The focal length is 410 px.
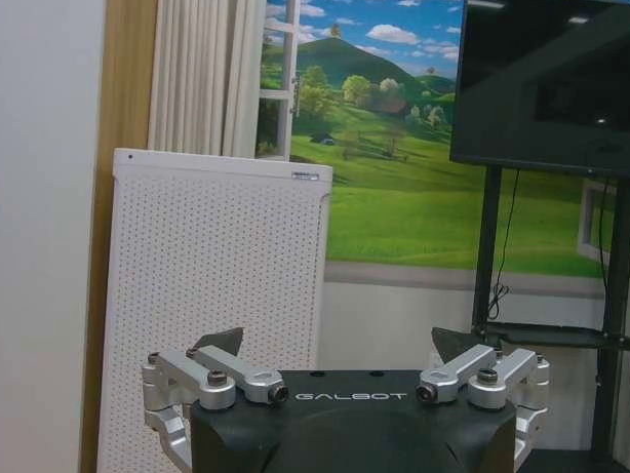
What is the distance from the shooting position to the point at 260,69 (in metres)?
1.465

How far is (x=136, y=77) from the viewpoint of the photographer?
1.271 m

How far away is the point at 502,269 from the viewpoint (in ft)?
5.229

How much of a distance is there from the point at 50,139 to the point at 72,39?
261 mm

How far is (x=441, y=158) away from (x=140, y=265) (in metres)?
1.148

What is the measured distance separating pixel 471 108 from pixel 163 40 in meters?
1.055

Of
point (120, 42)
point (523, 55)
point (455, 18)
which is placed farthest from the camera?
point (455, 18)

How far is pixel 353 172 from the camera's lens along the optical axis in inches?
61.81

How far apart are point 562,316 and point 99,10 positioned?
6.167 feet

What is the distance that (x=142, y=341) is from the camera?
1.038 m

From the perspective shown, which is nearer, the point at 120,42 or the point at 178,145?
the point at 120,42

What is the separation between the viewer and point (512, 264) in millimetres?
1594

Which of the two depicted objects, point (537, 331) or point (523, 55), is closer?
point (523, 55)

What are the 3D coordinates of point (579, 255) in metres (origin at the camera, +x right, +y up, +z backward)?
(1.054, -0.078, -1.600)

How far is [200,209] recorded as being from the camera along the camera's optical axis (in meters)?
1.034

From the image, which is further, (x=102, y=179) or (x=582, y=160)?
(x=582, y=160)

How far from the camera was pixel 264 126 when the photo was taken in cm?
155.6

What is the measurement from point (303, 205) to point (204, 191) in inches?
9.94

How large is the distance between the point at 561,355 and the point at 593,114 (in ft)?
3.058

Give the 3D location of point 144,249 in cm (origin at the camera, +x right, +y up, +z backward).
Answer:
(-43.6, -3.5, -103.3)

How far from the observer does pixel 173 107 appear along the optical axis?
1.392 m

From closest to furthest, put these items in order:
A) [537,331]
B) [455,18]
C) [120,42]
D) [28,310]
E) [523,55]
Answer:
[28,310], [120,42], [523,55], [537,331], [455,18]

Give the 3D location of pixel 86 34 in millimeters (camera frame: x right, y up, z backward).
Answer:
(-588, 520, -1046)
